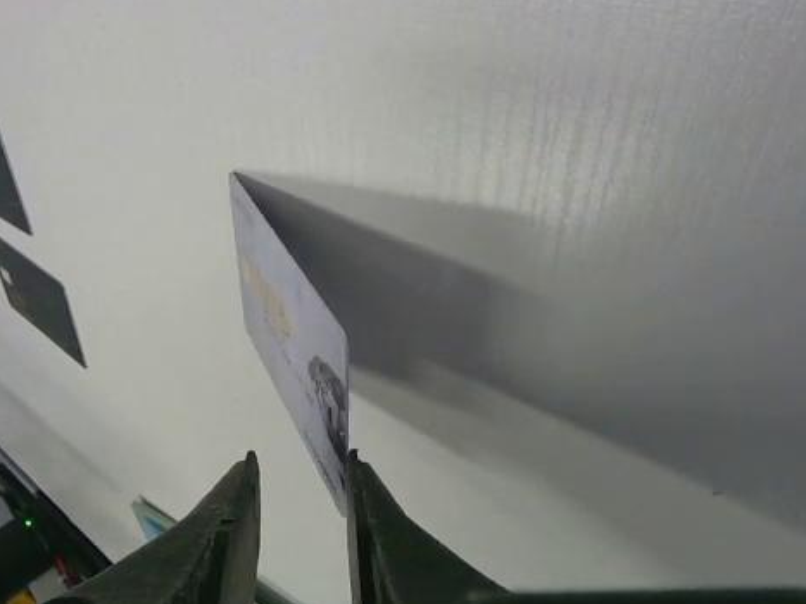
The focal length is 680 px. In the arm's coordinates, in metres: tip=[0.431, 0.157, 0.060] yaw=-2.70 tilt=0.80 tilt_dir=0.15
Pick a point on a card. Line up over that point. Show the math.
Card: pixel (301, 344)
Going straight down, the gripper lands at: (423, 386)
Offset right in the picture: about -0.021 m
Offset up in the picture: about 0.014 m
Picture right, in the arm's axes = (cos(yaw), sin(yaw)) = (cos(-2.70), sin(-2.70)) = (-0.904, -0.427)
Picture up, in the arm's axes = (-sin(yaw), cos(yaw)) = (0.427, -0.904)
Move = offset right * picture right + offset up * picture up = -0.021 * (-0.904, -0.427) + 0.014 * (0.427, -0.904) = (0.025, -0.004) m
Goal = tip + move = (0.431, 0.157) + (0.025, -0.004) = (0.456, 0.153) m
Length of the move = sqrt(0.025^2 + (-0.004)^2) = 0.025 m
Lined up to begin with (within 0.02 m)? 0.025 >= 0.02, so no
